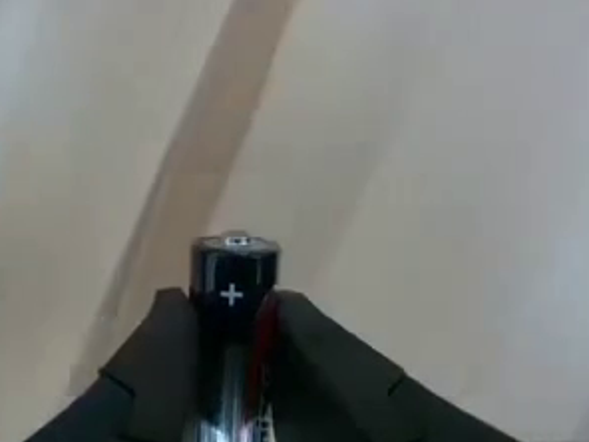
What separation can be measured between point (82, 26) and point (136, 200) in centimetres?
3.6

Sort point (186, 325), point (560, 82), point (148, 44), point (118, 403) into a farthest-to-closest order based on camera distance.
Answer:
point (560, 82) → point (148, 44) → point (186, 325) → point (118, 403)

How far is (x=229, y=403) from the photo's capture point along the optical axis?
97mm

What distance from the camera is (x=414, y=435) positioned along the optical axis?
0.07 m

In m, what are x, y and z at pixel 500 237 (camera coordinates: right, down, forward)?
(0.043, 0.004, 0.150)

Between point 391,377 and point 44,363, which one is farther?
point 44,363

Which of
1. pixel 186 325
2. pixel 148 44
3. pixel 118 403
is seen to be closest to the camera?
pixel 118 403

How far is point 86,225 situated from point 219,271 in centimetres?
4.8

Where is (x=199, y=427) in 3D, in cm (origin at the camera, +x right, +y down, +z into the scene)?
(-1.4, 3.1, 9.5)

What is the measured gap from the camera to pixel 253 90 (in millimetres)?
132

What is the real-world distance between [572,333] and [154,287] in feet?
0.31

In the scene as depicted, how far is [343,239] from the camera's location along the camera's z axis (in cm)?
14.3

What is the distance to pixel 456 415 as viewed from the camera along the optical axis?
70 millimetres

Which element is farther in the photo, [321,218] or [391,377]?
[321,218]

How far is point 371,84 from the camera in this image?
0.14 m

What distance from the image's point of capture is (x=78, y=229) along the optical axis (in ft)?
0.42

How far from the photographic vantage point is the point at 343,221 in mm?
142

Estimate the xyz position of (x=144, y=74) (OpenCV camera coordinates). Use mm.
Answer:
(-30, -29, 127)

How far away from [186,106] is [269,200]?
0.086ft

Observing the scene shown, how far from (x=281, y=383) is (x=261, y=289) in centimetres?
1.5

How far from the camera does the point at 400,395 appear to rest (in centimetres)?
7.4

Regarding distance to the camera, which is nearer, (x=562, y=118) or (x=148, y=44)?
(x=148, y=44)

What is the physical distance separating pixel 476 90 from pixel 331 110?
3.1 cm
